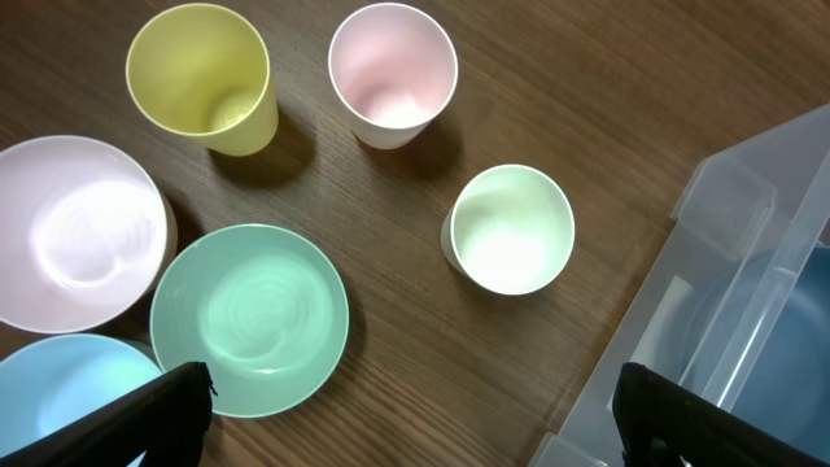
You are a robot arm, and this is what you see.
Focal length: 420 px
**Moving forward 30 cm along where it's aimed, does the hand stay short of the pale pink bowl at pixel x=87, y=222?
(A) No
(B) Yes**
(A) No

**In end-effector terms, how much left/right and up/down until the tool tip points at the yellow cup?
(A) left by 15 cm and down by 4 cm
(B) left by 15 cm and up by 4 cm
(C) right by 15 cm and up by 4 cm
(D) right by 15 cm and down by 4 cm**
(B) left by 15 cm and up by 4 cm

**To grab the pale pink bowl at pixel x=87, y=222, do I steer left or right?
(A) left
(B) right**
(A) left

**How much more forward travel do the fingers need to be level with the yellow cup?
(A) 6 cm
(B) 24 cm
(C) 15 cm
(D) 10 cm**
(B) 24 cm

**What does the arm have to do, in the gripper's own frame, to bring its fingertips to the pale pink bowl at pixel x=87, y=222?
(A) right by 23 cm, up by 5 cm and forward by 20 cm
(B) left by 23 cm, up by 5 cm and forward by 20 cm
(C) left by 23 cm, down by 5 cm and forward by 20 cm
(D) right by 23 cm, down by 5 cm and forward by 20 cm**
(C) left by 23 cm, down by 5 cm and forward by 20 cm

